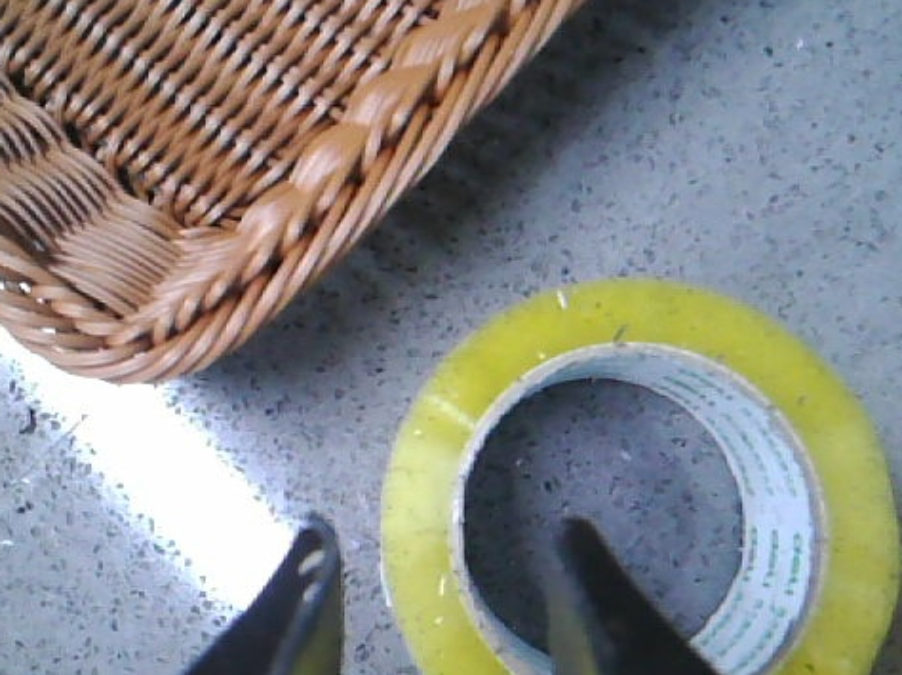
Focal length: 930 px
- How far away along the pointing direction is the tape at column 794, row 634 from the gripper fingertips, in cm? A rough figure will do.
= 6
- vertical offset of the tape at column 794, row 634 from the tool axis in the tool frame, in cm? A rough figure will do.
= down by 6
- What is the lateral distance, with direction, from the gripper tips to the tape at column 794, row 634, in cm? A rough figure will do.
= right by 8
